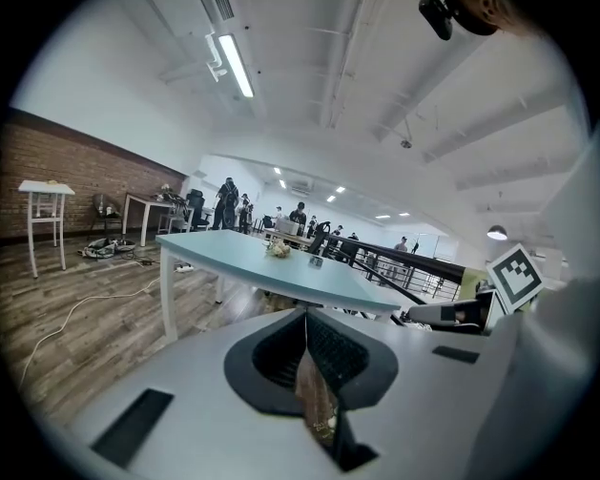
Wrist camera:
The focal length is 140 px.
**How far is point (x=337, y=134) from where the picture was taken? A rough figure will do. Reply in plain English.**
That's 9 feet.

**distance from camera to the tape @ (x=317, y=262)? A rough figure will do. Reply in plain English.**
Looks like 3 feet.

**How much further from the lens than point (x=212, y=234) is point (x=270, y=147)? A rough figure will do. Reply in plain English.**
By about 6 feet.

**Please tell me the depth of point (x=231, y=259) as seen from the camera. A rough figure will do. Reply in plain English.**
Its depth is about 2 feet.

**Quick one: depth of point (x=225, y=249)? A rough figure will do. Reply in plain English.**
About 2 feet from the camera.

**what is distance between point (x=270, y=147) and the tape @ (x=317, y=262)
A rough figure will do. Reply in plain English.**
About 10 feet.

